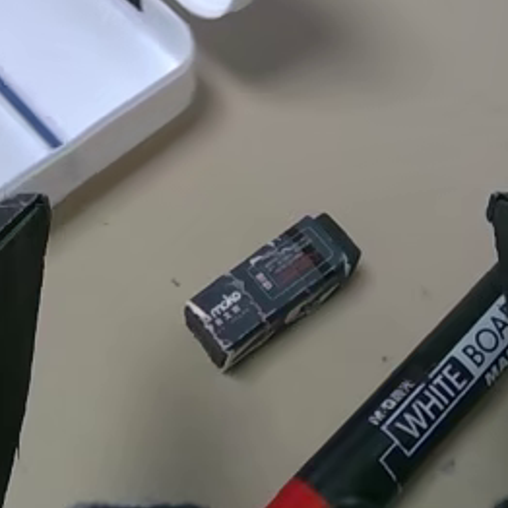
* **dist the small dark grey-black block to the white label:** 1.7 in
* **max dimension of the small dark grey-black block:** 1.7 in
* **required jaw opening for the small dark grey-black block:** 0.7 in
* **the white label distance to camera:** 6.4 in
